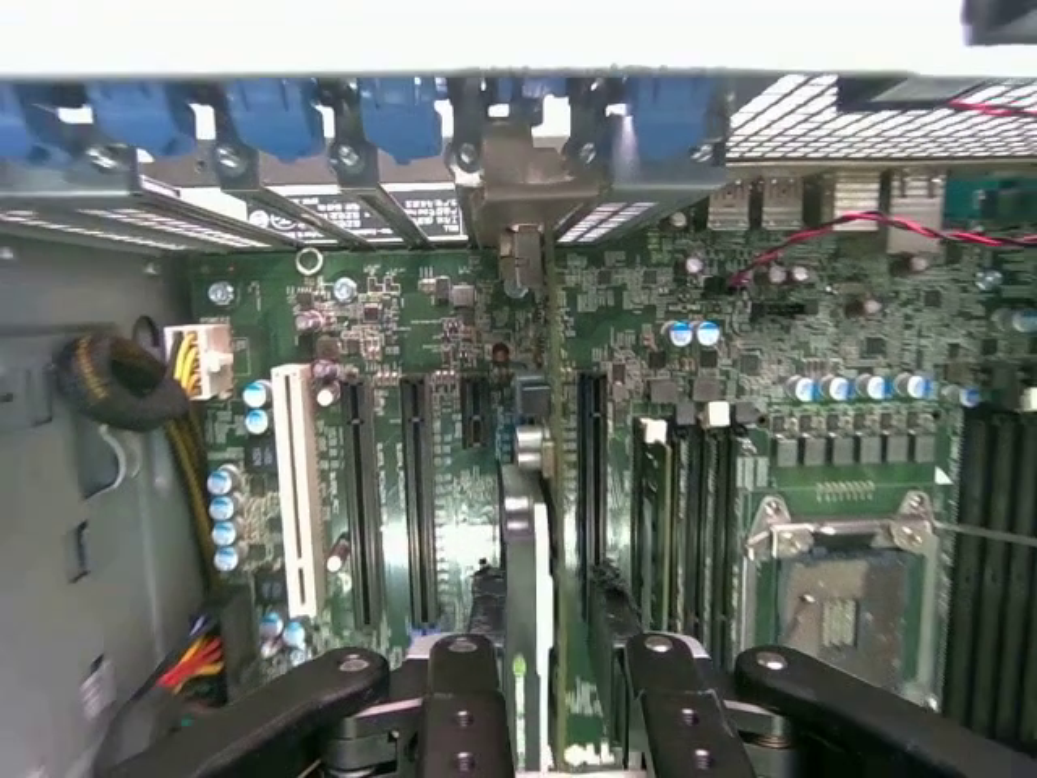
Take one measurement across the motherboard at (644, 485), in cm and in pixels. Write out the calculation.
True span: about 26.9 cm
Opposite edges: (219, 528), (961, 454)
Span in the image = sqrt((961 - 219)^2 + (528 - 454)^2) = 746 px
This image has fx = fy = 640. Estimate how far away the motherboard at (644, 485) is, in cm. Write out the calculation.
Distance from the camera = focal length * true span / span in the image = 640 * 26.9 / 746 = 23.1 cm
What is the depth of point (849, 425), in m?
0.231
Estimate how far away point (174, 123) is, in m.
0.097
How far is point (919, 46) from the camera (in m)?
0.071
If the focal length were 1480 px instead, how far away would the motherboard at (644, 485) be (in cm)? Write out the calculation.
Distance from the camera = focal length * true span / span in the image = 1480 * 26.9 / 746 = 53.4 cm
